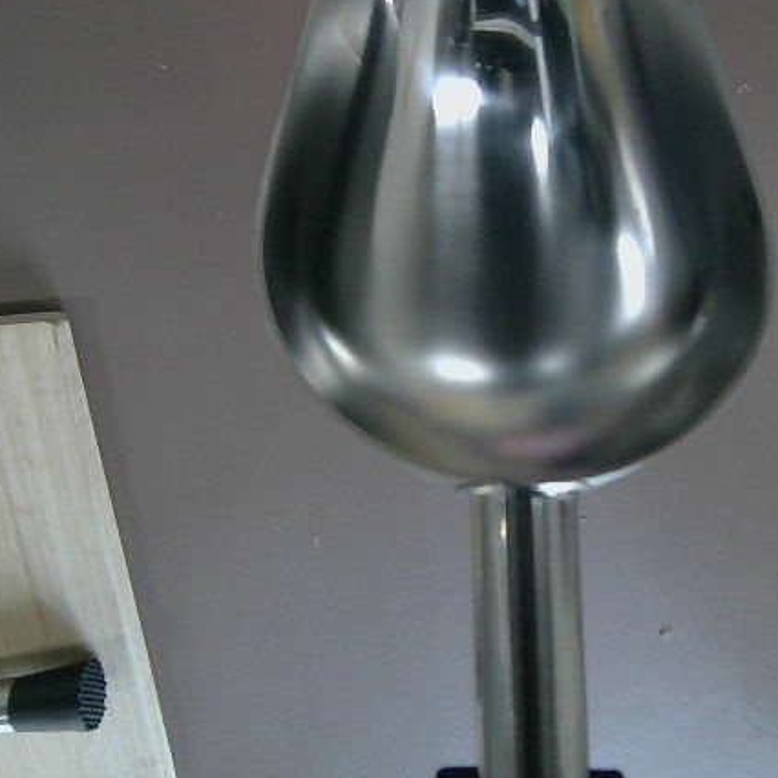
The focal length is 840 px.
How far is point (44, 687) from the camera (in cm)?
38.7
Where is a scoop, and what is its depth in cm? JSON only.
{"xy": [517, 265], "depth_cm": 11.4}
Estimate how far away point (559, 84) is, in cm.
11.4
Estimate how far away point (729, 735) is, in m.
0.485
